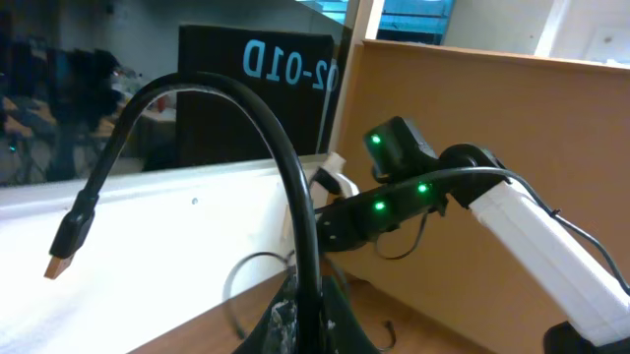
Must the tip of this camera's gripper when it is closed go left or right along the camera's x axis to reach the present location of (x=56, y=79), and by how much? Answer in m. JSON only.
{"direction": "left", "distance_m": 0.411}

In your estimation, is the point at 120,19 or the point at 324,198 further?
the point at 324,198

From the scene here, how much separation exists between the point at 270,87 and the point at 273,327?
844 mm

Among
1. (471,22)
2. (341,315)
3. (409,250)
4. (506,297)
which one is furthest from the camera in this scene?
(471,22)

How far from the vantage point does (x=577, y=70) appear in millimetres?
716

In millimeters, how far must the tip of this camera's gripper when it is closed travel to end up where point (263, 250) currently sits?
909

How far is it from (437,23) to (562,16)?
30.02 inches

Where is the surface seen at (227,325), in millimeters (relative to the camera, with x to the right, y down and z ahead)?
(-224, 380, 813)

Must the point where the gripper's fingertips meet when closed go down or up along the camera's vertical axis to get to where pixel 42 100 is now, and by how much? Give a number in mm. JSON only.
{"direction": "up", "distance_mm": 155}

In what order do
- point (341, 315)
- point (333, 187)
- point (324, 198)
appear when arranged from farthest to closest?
point (324, 198), point (333, 187), point (341, 315)

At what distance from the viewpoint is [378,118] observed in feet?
3.408

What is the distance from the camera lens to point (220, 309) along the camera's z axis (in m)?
0.866

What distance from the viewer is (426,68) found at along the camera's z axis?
3.017ft

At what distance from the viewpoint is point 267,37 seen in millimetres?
793

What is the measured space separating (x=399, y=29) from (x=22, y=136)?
2.420m

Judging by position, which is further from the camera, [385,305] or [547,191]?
[385,305]

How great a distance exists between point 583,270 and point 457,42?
2356 millimetres

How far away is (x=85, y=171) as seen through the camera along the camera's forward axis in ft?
1.881

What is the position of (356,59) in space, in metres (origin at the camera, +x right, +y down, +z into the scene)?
(0.136, -0.392, 1.059)

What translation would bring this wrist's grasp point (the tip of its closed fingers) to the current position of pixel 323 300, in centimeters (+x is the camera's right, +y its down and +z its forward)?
(0.3, -0.4, -1.9)

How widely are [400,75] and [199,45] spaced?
0.589 metres

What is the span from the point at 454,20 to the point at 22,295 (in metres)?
2.641

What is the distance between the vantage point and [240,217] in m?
0.845

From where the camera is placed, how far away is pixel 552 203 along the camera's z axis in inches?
30.66

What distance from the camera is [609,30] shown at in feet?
6.324

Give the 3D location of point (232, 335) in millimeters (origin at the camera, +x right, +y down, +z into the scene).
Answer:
(-205, 393, 788)
